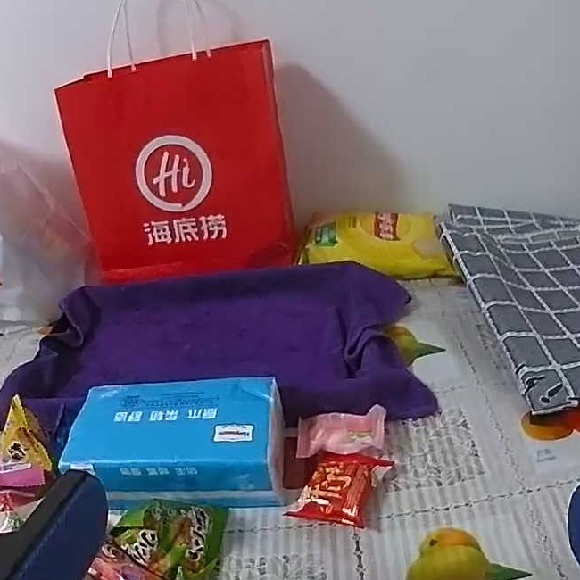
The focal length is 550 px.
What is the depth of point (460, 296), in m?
0.587
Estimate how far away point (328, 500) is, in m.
0.356
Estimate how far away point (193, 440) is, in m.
0.356
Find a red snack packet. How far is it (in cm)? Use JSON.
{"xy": [339, 490], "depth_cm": 35.9}
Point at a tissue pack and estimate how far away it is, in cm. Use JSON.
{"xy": [178, 441], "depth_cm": 35.6}
